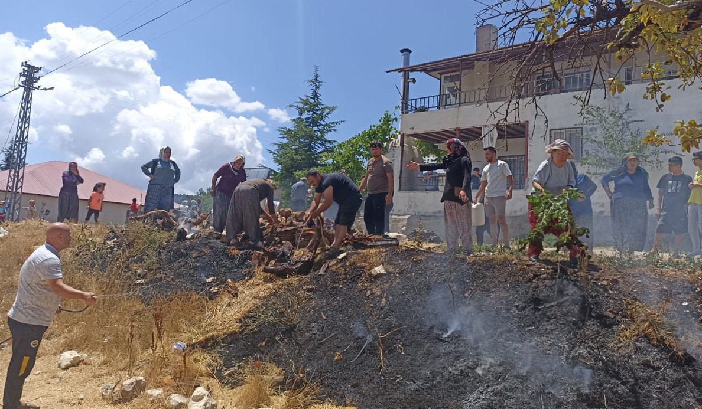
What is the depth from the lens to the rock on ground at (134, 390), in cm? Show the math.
Edge pixels: (119, 394), (145, 381)
Real size across the line of sight ≈ 25.7 cm
Size in pixels = √((145 - 119)² + (394 - 381)²) = 29 px
Focal length ≈ 480 px
Distance = focal length · real size / size in pixels = 480 · 25.7 / 29 = 425.4 cm
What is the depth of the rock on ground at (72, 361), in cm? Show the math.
Edge pixels: (57, 364), (82, 355)
Real size across the line of sight ≈ 27.8 cm
Size in pixels = √((82 - 57)² + (364 - 355)²) = 27 px
Distance = focal length · real size / size in pixels = 480 · 27.8 / 27 = 494.2 cm
